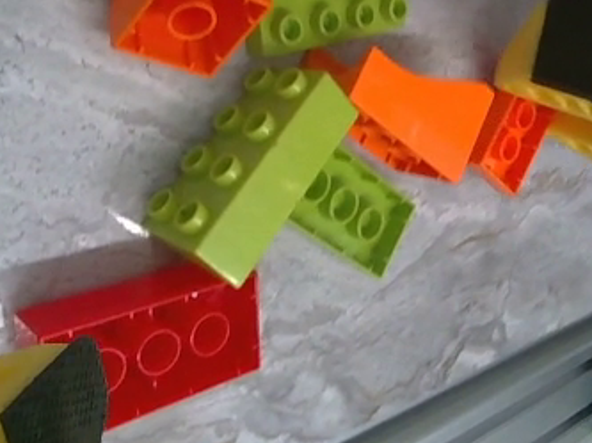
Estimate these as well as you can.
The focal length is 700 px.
Q1. Compute the distance between the fingertips and the red lego at (144,344).
A1. 11.1 cm

